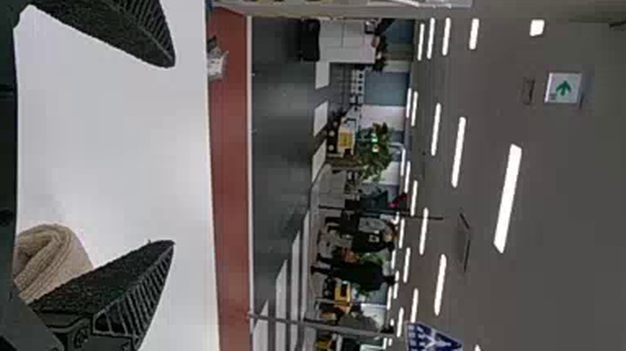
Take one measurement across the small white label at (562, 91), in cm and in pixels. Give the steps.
Physical size ~ 21.1 cm
Opposite edges: (562, 101), (564, 74)
Apparent size = sqrt((564 - 562)**2 + (101 - 74)**2) = 27 px
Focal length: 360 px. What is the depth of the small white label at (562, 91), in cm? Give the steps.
Distance = focal length * physical size / apparent size = 360 * 21.1 / 27 = 281.3 cm
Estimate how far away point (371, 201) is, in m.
6.879
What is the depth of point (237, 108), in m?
2.821
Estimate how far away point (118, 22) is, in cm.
14.3
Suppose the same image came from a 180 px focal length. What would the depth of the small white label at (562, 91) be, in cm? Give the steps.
Distance = focal length * physical size / apparent size = 180 * 21.1 / 27 = 140.7 cm
